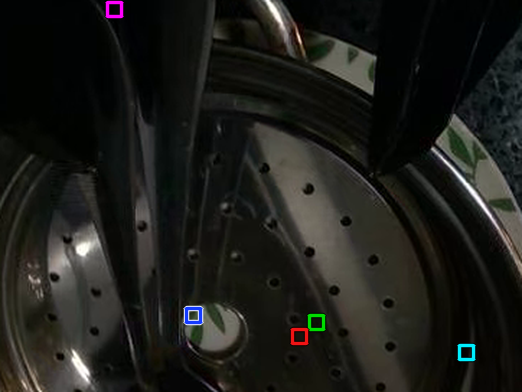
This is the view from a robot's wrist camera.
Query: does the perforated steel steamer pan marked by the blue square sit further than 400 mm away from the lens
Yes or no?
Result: no
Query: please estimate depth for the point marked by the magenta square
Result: The camera is 97 mm from the point marked by the magenta square.
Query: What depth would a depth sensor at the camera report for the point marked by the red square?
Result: It's about 196 mm away.
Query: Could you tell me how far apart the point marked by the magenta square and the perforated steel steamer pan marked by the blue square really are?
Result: About 123 mm.
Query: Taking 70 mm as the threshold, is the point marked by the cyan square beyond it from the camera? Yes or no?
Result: yes
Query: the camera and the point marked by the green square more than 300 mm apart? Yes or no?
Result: no
